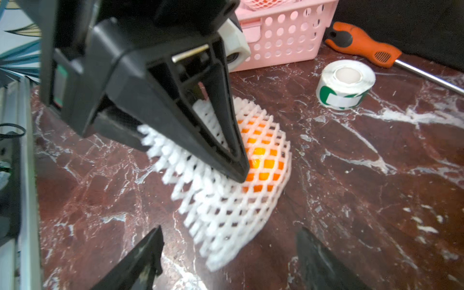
What left-right and up-down translation of the end effector aligns it with the orange-handled screwdriver, leaving depth alone (mm)? Tell me briefly.
Answer:
Correction is 164 millimeters right and 108 millimeters up.
how to center the jaws on the tape roll at column 347, row 81? left or right, up or down, how much
Measure in mm. Tell me briefly.
Answer:
139 millimeters right and 63 millimeters up, then it's aligned.
how far in front of the tool tip is the orange-handled screwdriver, along the approach
Measure in mm. Tell me briefly.
Answer:
202 millimeters more.
Report the distance the tape roll at column 347, row 81 lies ahead of the fingertips along the gripper's heading. Measure in mm. Tell me briefly.
Answer:
Close to 141 millimeters.
